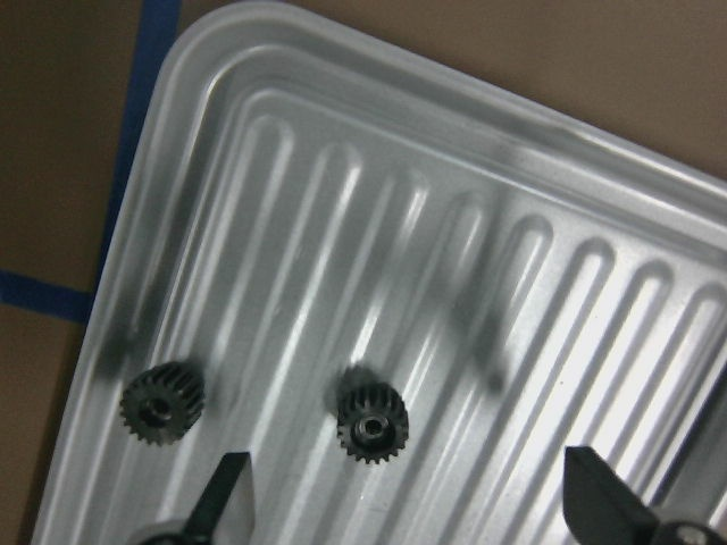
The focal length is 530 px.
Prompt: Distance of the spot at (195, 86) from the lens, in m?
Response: 0.145 meters

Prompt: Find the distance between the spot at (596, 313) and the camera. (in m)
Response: 0.166 meters

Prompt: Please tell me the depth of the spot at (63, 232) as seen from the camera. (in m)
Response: 0.155 meters

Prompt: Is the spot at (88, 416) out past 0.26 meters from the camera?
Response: no

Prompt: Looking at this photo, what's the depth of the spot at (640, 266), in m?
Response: 0.163 meters

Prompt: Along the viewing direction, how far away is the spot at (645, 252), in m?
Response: 0.162 meters

